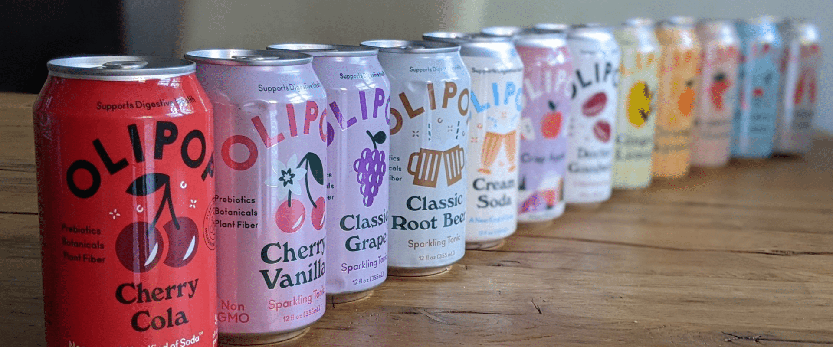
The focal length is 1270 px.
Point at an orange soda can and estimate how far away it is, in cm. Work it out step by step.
Position in the image: (676, 96)
Endpoints: (670, 176), (680, 17)
Apparent size = √((680 - 670)² + (176 - 17)²) = 159 px
Real size ≈ 11.5 cm
Distance from the camera = focal length × real size / apparent size = 1270 × 11.5 / 159 = 91.9 cm
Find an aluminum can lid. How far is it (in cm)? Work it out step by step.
Position in the image: (118, 67)
Endpoints: (47, 67), (195, 67)
Apparent size = 195 - 47 = 148 px
Real size ≈ 6.4 cm
Distance from the camera = focal length × real size / apparent size = 1270 × 6.4 / 148 = 54.9 cm
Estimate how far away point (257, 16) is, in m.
0.758
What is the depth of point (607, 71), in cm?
81.1
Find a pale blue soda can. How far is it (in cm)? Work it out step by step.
Position in the image: (756, 87)
Endpoints: (751, 157), (761, 18)
Apparent size = √((761 - 751)² + (157 - 18)²) = 139 px
Real size ≈ 10.9 cm
Distance from the camera = focal length × real size / apparent size = 1270 × 10.9 / 139 = 99.6 cm
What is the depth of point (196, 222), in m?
0.561
